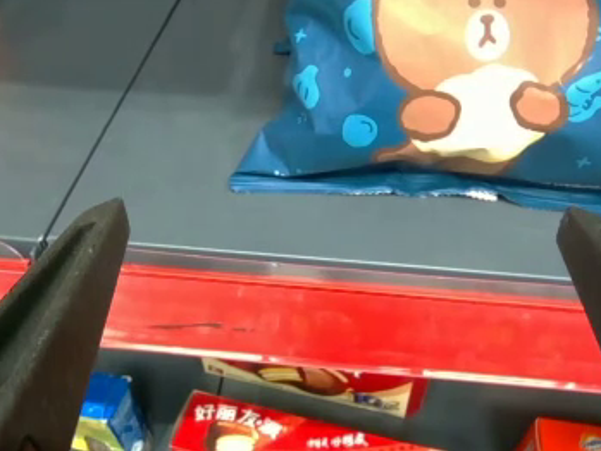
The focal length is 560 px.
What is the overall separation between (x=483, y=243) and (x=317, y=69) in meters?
0.10

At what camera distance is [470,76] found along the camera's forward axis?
206mm

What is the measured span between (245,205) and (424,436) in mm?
423

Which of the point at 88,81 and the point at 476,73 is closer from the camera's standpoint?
the point at 476,73

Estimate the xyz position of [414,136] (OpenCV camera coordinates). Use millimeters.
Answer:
(45, -34, 219)

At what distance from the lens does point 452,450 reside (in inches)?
22.13

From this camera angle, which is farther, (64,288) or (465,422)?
(465,422)

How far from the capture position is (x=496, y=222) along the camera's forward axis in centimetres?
24.1

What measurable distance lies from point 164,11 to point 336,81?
200 mm

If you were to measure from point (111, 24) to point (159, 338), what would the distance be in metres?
0.22

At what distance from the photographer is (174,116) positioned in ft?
0.96

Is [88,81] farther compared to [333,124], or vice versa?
[88,81]

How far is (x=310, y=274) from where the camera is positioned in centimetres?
22.5

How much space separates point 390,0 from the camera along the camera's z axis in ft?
0.66

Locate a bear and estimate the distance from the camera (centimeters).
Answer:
(483, 55), 20.4 centimeters

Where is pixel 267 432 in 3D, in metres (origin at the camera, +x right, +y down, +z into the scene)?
(-0.027, 0.177, 0.478)

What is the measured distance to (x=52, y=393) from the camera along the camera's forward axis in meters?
0.09

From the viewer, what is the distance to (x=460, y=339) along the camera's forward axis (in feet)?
0.75
